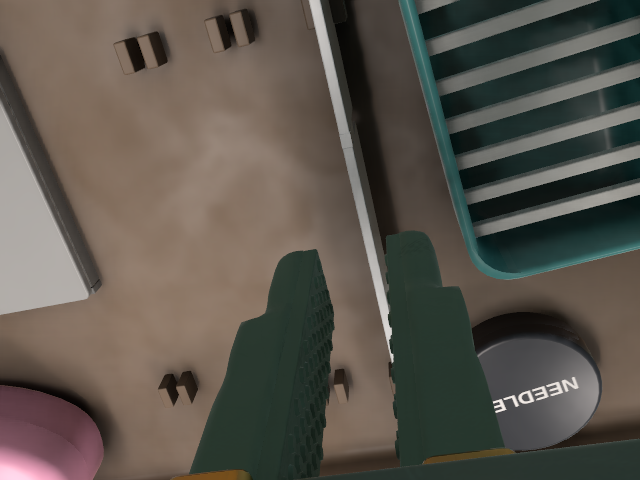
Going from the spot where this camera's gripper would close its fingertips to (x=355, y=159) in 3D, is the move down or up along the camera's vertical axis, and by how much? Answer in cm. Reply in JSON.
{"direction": "up", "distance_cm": 3.2}

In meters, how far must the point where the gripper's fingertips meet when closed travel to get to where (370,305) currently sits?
0.080

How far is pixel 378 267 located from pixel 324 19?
7.5cm

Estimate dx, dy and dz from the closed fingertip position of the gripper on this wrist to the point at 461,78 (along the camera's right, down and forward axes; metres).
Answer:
(0.028, -0.052, 0.007)

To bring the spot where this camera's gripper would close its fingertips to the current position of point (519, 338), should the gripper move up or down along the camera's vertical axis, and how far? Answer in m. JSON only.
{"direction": "down", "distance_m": 0.026}

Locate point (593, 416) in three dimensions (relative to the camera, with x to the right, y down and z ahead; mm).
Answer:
(111, 72, 244)

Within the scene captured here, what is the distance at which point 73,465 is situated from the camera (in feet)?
0.775

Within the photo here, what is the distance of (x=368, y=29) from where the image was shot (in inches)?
7.37

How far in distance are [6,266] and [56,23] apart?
9.0 cm

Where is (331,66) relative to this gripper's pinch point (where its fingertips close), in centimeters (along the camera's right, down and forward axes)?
(-0.7, -5.6, 1.1)

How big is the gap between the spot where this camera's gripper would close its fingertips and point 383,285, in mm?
41

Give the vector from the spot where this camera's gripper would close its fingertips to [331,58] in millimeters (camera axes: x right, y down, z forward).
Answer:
(-7, -58, 11)

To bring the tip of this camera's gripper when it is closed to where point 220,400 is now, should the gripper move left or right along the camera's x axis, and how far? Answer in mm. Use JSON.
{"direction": "left", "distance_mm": 27}

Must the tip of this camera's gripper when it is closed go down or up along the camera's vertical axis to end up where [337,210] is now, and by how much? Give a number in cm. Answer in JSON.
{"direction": "up", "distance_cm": 2.0}

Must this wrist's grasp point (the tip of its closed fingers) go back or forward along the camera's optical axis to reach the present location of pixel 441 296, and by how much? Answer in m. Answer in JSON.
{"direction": "back", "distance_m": 0.038}

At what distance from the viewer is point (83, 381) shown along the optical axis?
0.257 meters

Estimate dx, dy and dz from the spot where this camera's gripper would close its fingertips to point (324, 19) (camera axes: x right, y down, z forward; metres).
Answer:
(-0.009, -0.067, 0.007)

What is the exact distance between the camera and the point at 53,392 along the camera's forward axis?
0.261 m

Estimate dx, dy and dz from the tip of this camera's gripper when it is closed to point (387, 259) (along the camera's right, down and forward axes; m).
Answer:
(0.005, -0.005, -0.017)

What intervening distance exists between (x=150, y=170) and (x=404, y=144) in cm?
9.0
